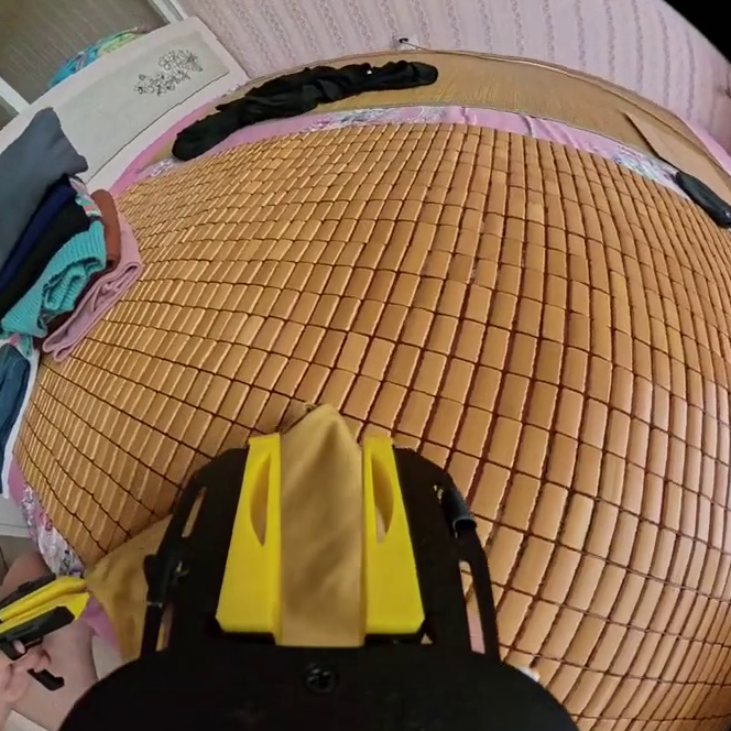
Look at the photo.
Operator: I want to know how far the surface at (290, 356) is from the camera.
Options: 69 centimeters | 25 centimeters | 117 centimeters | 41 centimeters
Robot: 25 centimeters
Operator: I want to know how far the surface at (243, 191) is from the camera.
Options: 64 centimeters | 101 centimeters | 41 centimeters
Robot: 41 centimeters
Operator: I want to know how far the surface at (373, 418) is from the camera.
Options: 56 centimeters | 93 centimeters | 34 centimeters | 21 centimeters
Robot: 21 centimeters
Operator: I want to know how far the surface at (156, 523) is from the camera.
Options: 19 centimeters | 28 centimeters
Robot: 19 centimeters
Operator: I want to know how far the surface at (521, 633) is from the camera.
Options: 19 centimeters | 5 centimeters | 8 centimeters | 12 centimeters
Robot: 12 centimeters
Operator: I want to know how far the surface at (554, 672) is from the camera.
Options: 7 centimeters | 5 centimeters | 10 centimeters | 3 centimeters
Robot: 10 centimeters
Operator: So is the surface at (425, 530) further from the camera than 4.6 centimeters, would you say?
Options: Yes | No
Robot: Yes
